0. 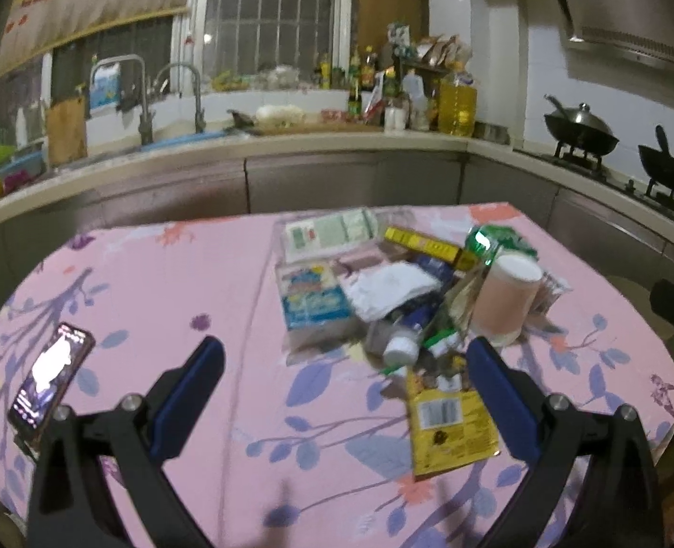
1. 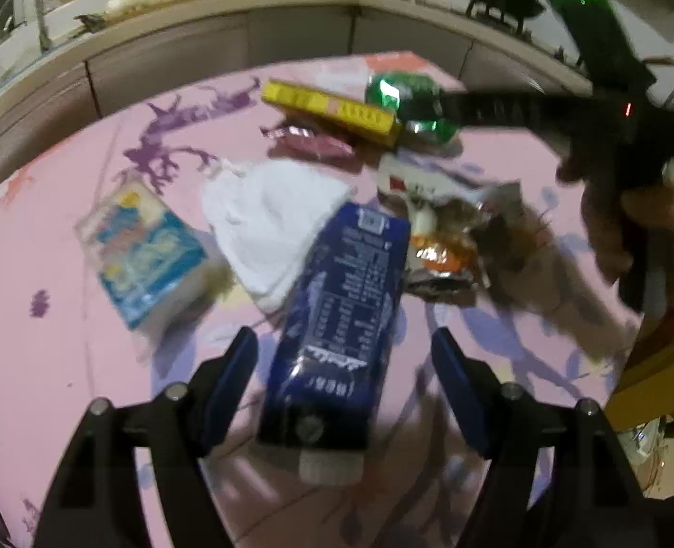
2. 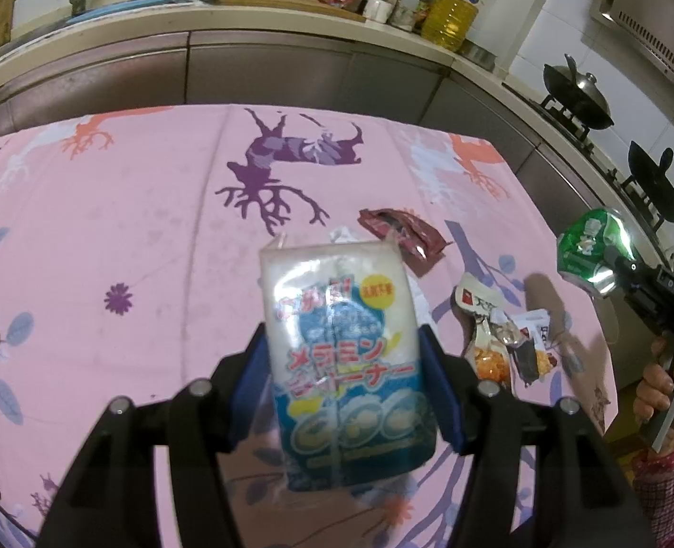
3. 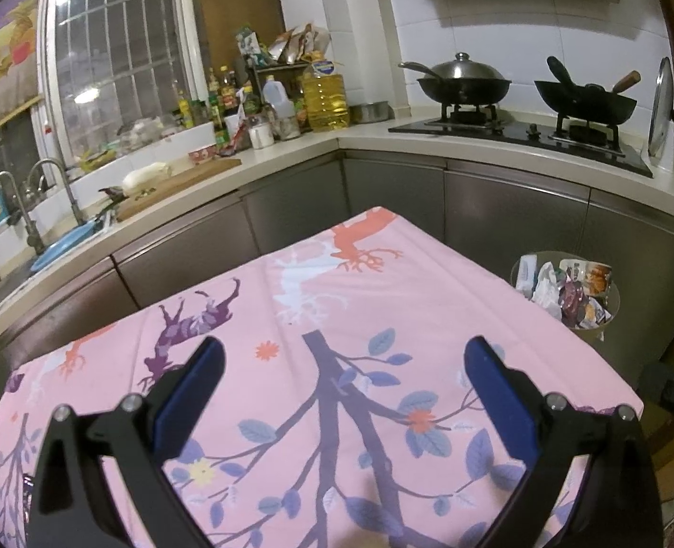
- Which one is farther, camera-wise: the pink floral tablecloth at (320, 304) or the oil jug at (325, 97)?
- the oil jug
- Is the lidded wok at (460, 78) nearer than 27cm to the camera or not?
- no
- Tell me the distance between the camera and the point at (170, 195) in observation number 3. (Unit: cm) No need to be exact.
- 66cm
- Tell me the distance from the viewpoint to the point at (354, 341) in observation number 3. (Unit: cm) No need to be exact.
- 35cm
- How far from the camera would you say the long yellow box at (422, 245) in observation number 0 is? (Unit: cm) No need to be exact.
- 33cm
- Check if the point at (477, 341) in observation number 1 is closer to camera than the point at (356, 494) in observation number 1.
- no
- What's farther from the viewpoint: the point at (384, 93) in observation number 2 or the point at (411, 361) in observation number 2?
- the point at (384, 93) in observation number 2
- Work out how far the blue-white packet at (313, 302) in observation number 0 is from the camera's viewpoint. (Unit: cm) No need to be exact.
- 28cm
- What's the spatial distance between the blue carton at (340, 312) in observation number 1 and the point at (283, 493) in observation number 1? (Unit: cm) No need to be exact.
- 10cm
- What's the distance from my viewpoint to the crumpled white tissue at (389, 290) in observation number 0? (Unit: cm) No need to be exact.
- 25cm
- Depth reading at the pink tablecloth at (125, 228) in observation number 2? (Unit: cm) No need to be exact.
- 21cm
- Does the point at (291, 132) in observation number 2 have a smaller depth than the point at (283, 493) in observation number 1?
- no
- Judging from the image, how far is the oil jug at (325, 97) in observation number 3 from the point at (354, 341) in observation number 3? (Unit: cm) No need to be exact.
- 99cm
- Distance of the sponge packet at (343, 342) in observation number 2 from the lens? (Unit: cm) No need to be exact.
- 10cm
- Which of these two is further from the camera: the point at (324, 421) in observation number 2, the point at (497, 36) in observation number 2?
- the point at (497, 36) in observation number 2
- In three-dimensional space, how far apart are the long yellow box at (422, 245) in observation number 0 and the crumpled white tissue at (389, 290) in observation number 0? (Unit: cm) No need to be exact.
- 11cm
